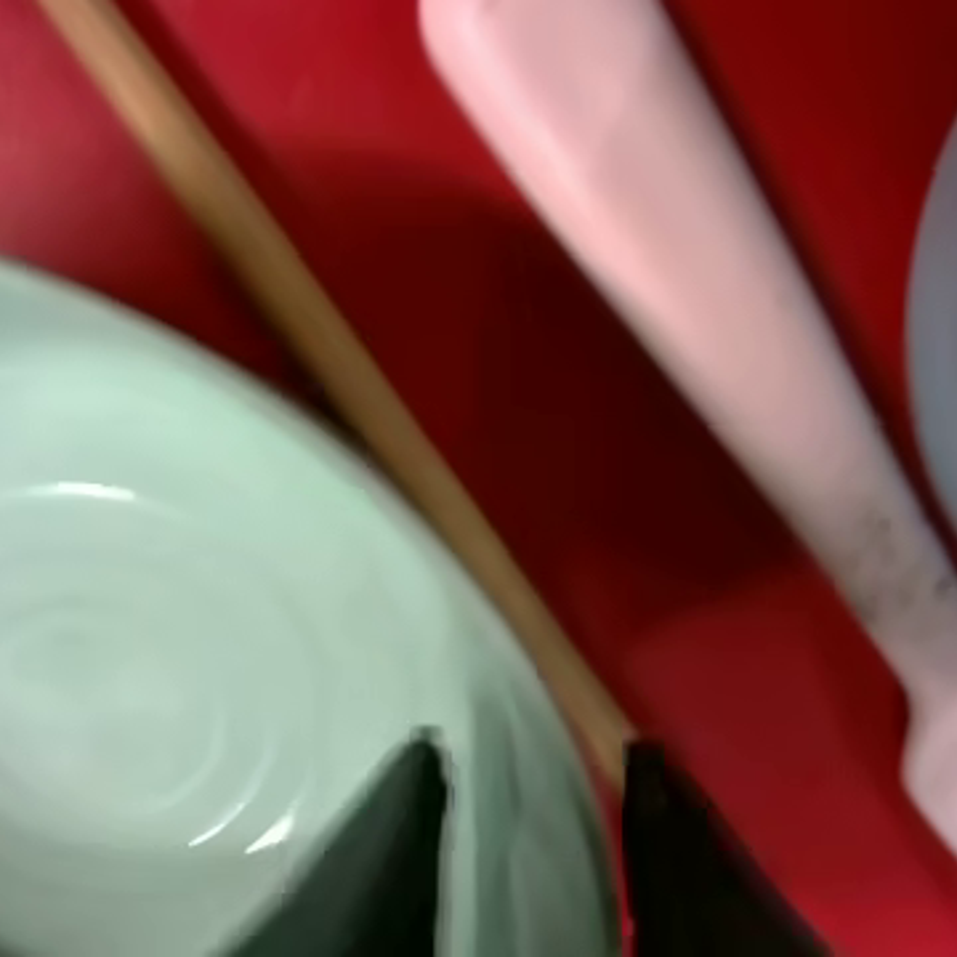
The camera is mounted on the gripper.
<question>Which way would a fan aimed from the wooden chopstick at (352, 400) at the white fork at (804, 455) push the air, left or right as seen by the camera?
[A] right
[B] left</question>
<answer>A</answer>
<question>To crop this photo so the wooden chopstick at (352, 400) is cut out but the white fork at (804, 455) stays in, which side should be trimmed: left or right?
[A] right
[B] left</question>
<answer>B</answer>
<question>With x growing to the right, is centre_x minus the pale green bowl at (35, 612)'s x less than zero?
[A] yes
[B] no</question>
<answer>B</answer>
